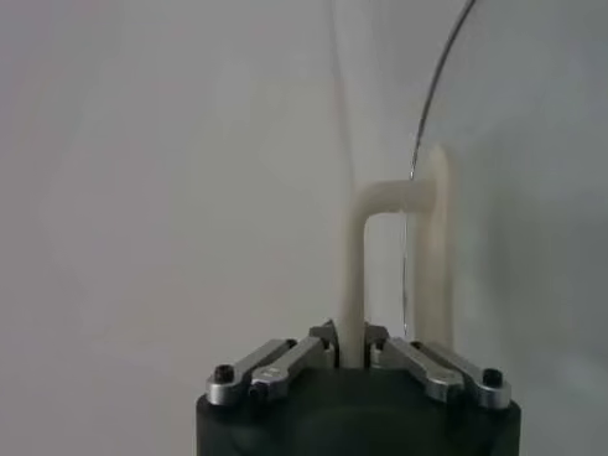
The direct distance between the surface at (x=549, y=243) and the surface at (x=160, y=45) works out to 50.4 centimeters.
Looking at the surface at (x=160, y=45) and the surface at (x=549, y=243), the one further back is the surface at (x=160, y=45).
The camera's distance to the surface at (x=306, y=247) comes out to 53.9 centimeters.
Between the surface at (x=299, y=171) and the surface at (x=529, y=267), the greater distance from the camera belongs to the surface at (x=299, y=171).
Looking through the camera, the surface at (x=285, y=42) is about 53.4 centimeters away.
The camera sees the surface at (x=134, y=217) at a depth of 52.2 centimeters.
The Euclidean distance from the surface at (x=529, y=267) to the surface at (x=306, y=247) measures 34.8 centimeters.
